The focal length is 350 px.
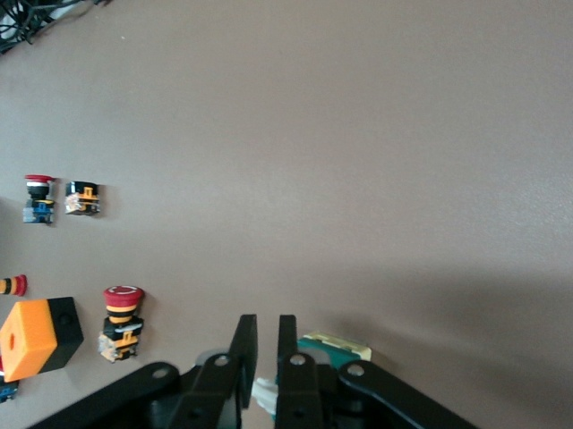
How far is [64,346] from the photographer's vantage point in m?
0.44

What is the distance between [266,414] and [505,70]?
29.2 centimetres

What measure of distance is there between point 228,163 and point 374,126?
0.14m

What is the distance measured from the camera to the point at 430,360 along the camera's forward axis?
207 millimetres

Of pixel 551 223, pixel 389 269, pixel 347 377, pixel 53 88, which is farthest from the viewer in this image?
pixel 53 88

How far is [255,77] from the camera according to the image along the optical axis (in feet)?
1.04

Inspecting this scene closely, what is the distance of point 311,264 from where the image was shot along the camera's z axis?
26.2 centimetres

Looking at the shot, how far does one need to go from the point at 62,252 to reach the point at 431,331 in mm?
533

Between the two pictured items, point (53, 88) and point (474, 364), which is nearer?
point (474, 364)

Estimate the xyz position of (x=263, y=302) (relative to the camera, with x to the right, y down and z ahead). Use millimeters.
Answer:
(-21, 71, 286)

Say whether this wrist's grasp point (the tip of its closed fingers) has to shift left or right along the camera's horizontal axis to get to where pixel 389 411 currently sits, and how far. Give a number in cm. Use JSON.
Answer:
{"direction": "right", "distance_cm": 3.8}

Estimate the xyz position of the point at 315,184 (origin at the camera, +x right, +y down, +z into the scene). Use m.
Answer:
(0.021, -0.024, 0.267)

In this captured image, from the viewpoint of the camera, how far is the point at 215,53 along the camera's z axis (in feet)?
1.16

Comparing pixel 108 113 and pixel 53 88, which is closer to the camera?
pixel 108 113

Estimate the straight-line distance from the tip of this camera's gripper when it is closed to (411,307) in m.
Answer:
0.10

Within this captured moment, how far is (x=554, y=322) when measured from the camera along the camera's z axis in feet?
0.57

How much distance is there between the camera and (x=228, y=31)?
34.5 centimetres

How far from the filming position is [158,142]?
0.40 meters

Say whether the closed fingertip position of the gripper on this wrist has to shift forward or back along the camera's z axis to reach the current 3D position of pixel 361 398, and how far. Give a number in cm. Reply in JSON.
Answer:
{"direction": "back", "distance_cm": 6.3}

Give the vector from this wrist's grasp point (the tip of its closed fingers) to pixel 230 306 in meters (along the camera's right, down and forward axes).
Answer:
(-0.041, 0.020, 0.144)

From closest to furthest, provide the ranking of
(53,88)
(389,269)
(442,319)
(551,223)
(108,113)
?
(551,223)
(442,319)
(389,269)
(108,113)
(53,88)

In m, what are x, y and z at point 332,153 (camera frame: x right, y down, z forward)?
(0.033, -0.047, 0.260)

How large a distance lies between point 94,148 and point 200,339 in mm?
332

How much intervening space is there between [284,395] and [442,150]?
179 millimetres

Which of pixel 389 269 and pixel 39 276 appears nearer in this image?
pixel 389 269

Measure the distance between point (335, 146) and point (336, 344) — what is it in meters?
0.14

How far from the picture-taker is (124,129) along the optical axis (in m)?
0.45
